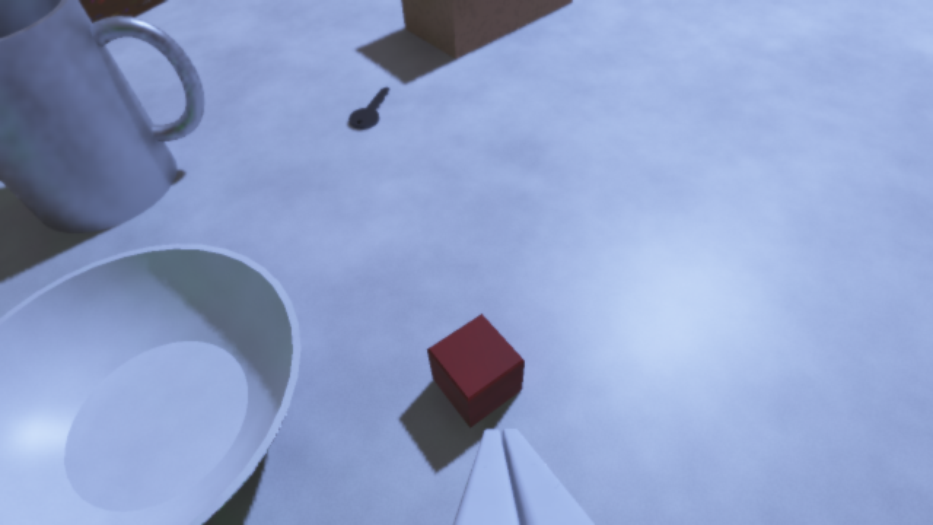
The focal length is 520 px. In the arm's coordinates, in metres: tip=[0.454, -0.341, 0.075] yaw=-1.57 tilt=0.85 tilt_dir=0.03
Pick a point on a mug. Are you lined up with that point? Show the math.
Mug: pixel (83, 117)
Where the gripper would land if lowered straight down: (498, 522)
Gap right in the picture ≈ -0.191 m
Gap up in the picture ≈ 0.180 m
Picture right, in the arm's axes = (cos(yaw), sin(yaw)) = (cos(-1.57), sin(-1.57)) = (0.001, -1.000)
Picture up, in the arm's axes = (-sin(yaw), cos(yaw)) = (1.000, 0.001)
Move = gap right × picture right + gap up × picture up = -0.191 × (0.001, -1.000) + 0.180 × (1.000, 0.001) = (0.180, 0.191) m
Target = tip + move = (0.454, -0.341) + (0.180, 0.191) = (0.634, -0.150) m
Distance to move = √(0.180² + 0.191²) = 0.262 m
Lined up (within 0.02 m)? 0.262 ≥ 0.02, so no
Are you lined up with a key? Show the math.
Key: pixel (368, 113)
Where the gripper would land if lowered straight down: (498, 522)
Gap right in the picture ≈ -0.067 m
Gap up in the picture ≈ 0.257 m
Picture right, in the arm's axes = (cos(yaw), sin(yaw)) = (cos(-1.57), sin(-1.57)) = (0.001, -1.000)
Picture up, in the arm's axes = (-sin(yaw), cos(yaw)) = (1.000, 0.001)
Move = gap right × picture right + gap up × picture up = -0.067 × (0.001, -1.000) + 0.257 × (1.000, 0.001) = (0.257, 0.067) m
Target = tip + move = (0.454, -0.341) + (0.257, 0.067) = (0.711, -0.274) m
Distance to move = √(0.257² + 0.067²) = 0.266 m
Lined up (within 0.02 m)? 0.266 ≥ 0.02, so no
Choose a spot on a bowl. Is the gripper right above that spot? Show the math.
Bowl: pixel (143, 388)
Where the gripper would land if lowered straight down: (498, 522)
Gap right in the picture ≈ -0.151 m
Gap up in the picture ≈ 0.061 m
Picture right, in the arm's axes = (cos(yaw), sin(yaw)) = (cos(-1.57), sin(-1.57)) = (0.001, -1.000)
Picture up, in the arm's axes = (-sin(yaw), cos(yaw)) = (1.000, 0.001)
Move = gap right × picture right + gap up × picture up = -0.151 × (0.001, -1.000) + 0.061 × (1.000, 0.001) = (0.061, 0.151) m
Target = tip + move = (0.454, -0.341) + (0.061, 0.151) = (0.515, -0.190) m
Distance to move = √(0.061² + 0.151²) = 0.163 m
Lined up (within 0.02 m)? 0.163 ≥ 0.02, so no
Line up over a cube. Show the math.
Cube: pixel (475, 369)
Where the gripper would land if lowered straight down: (498, 522)
Gap right in the picture ≈ -0.005 m
Gap up in the picture ≈ 0.049 m
Picture right, in the arm's axes = (cos(yaw), sin(yaw)) = (cos(-1.57), sin(-1.57)) = (0.001, -1.000)
Picture up, in the arm's axes = (-sin(yaw), cos(yaw)) = (1.000, 0.001)
Move = gap right × picture right + gap up × picture up = -0.005 × (0.001, -1.000) + 0.049 × (1.000, 0.001) = (0.049, 0.005) m
Target = tip + move = (0.454, -0.341) + (0.049, 0.005) = (0.503, -0.336) m
Distance to move = √(0.049² + 0.005²) = 0.049 m
Already lined up (within 0.02 m)? 0.049 ≥ 0.02, so no
